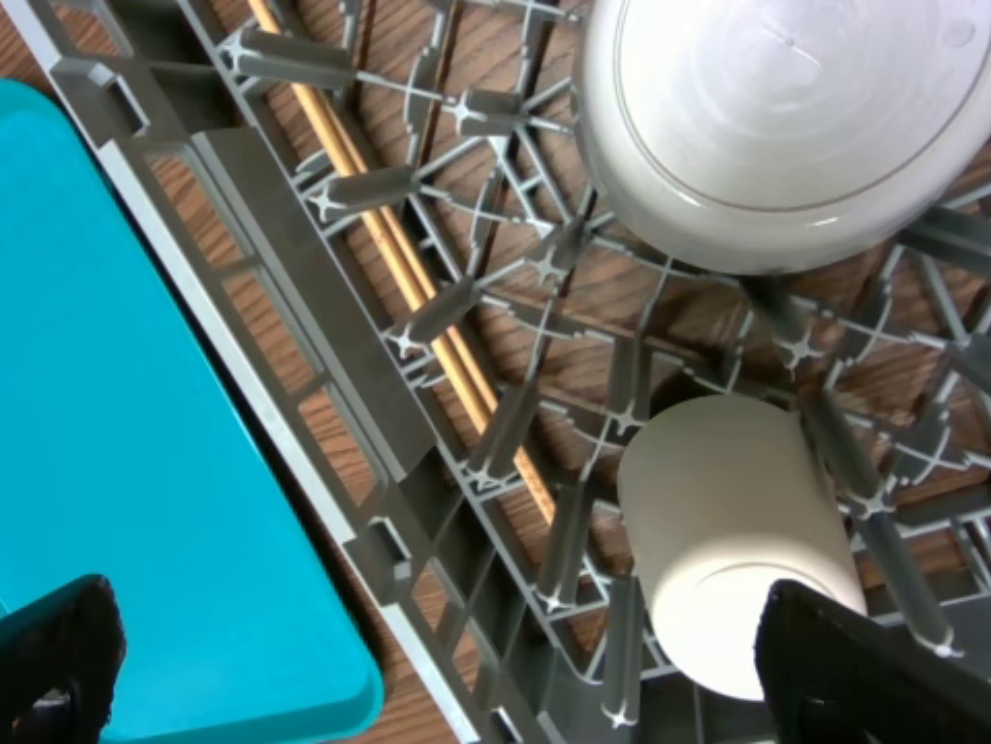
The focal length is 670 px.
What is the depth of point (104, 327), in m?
0.374
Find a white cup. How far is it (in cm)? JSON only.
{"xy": [733, 519], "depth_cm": 18.7}
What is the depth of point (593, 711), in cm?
32.5
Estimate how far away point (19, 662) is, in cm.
7.3
